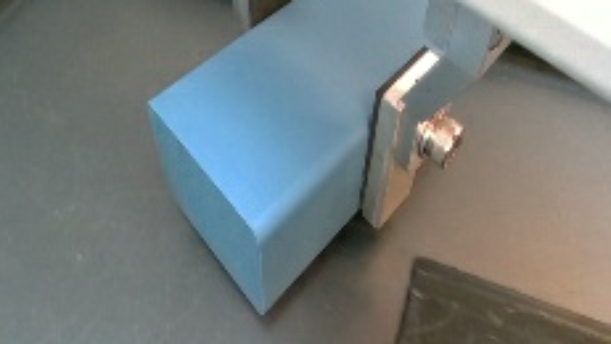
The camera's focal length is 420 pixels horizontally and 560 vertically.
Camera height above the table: 12 centimeters.
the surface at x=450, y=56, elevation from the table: 5 centimeters.
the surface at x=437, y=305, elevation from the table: 3 centimeters.
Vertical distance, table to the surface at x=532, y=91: 0 centimeters.
